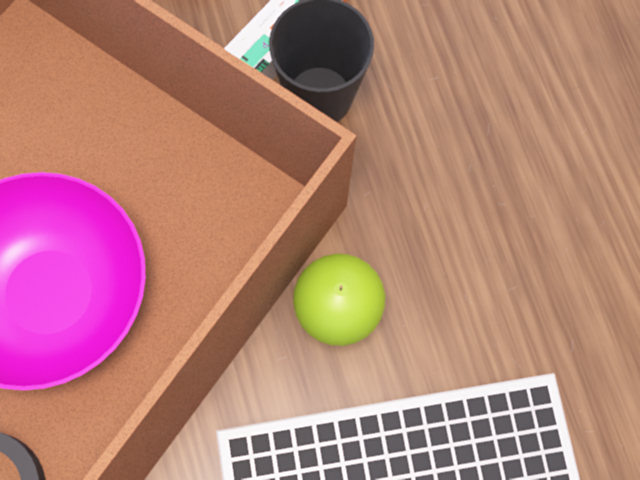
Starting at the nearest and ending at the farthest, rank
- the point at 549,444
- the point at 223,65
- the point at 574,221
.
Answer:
the point at 223,65
the point at 549,444
the point at 574,221

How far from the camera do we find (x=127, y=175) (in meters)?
0.893

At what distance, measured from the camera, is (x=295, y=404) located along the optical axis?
83.7cm

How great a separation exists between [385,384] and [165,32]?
0.358 meters

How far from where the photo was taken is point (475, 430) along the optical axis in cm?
81.7

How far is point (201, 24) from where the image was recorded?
943 mm

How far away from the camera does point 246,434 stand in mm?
815

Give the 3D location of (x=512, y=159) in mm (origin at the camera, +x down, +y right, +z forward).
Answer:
(-77, 184, 907)

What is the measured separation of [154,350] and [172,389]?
0.159 meters

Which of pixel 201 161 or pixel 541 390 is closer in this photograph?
pixel 541 390

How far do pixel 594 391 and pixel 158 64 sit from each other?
489 millimetres

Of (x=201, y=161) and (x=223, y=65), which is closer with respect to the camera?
(x=223, y=65)

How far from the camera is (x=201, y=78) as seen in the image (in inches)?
32.11

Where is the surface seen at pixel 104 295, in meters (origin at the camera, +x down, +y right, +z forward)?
(0.050, -0.194, 0.853)

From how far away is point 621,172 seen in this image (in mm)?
905

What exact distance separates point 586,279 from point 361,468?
27.2cm

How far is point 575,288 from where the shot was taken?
872 mm
